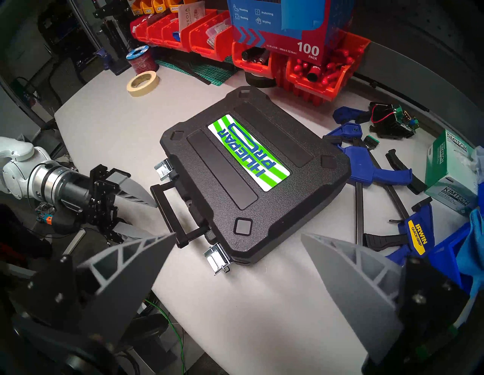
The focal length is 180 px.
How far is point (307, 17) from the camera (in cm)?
21.9
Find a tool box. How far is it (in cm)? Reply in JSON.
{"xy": [252, 175], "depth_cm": 25.0}
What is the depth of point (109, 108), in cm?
58.3
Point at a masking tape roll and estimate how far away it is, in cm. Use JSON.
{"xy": [143, 84], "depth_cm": 60.8}
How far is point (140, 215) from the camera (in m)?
0.377
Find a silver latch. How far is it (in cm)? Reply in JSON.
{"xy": [219, 261], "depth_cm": 25.9}
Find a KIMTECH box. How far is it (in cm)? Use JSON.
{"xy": [301, 29], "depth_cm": 24.0}
